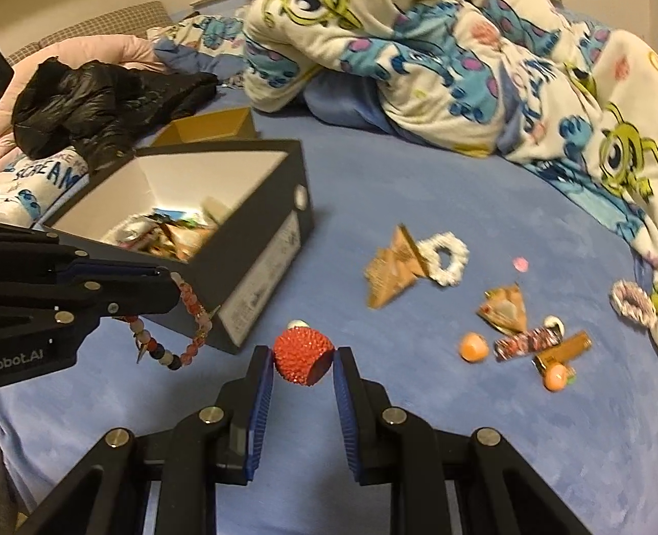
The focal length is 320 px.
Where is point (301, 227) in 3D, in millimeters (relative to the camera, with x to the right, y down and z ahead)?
(-32, -47, 364)

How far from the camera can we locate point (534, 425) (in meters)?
0.198

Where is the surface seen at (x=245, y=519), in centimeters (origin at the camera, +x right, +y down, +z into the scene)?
(-5.7, 18.7, 17.0)

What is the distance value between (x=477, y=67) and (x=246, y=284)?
54.1 centimetres

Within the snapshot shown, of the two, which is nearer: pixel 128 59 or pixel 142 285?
pixel 142 285

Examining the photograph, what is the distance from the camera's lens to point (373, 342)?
27.8 cm

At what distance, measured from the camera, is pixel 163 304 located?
0.458ft

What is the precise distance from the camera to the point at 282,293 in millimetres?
328

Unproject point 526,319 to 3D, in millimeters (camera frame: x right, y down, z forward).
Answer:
(205, 52, 275)

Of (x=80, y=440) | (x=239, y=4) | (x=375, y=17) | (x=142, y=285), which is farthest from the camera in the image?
(x=239, y=4)

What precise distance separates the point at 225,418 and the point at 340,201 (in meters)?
0.394

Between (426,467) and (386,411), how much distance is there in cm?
2.3

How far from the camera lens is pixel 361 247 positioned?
0.370 metres

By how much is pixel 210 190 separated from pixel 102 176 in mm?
179

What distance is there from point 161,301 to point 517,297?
0.278 meters

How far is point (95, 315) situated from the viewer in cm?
9.2

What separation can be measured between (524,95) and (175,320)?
638 millimetres

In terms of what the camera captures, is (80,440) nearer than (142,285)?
No

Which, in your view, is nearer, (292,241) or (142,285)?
(142,285)

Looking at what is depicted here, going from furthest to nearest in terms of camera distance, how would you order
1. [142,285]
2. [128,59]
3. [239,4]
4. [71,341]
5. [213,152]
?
[239,4] → [128,59] → [213,152] → [142,285] → [71,341]

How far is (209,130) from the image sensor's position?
0.644 meters

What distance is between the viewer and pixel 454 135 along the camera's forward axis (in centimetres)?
50.5

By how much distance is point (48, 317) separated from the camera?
0.069 metres
